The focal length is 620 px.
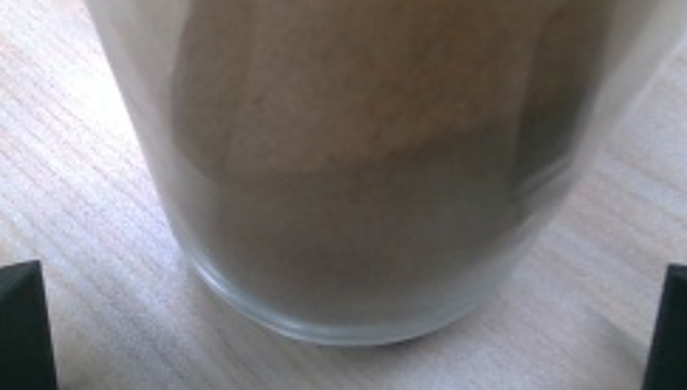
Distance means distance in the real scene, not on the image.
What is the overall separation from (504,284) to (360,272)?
0.049 meters

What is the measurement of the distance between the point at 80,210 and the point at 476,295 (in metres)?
0.087

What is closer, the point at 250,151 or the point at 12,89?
the point at 250,151

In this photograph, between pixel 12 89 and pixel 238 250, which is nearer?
pixel 238 250

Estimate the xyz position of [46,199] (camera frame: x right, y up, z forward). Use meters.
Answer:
(-0.067, -0.001, 0.134)

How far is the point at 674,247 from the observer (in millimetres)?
141

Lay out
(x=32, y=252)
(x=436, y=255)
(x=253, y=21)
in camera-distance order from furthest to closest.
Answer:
(x=32, y=252) > (x=436, y=255) > (x=253, y=21)

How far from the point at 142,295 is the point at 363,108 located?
0.260 ft

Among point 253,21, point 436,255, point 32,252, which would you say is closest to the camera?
point 253,21

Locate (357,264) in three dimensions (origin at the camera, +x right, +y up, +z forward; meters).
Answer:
(0.002, -0.010, 0.092)

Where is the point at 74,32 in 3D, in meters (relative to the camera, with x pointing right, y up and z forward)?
(-0.072, 0.043, 0.161)

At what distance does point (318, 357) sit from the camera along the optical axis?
0.121m

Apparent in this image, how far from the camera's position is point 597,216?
0.472 ft

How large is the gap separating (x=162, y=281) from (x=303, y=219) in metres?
0.056

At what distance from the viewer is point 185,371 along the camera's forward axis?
4.59 inches

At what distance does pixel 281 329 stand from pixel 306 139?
61mm

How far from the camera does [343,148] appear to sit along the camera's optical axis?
0.230 feet

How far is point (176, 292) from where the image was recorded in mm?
125

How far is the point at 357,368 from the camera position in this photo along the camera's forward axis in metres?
0.120

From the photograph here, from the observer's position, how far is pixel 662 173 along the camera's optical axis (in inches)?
5.97

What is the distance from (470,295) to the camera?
0.374 ft

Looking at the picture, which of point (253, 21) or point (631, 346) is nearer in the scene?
point (253, 21)

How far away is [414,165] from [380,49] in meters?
0.018
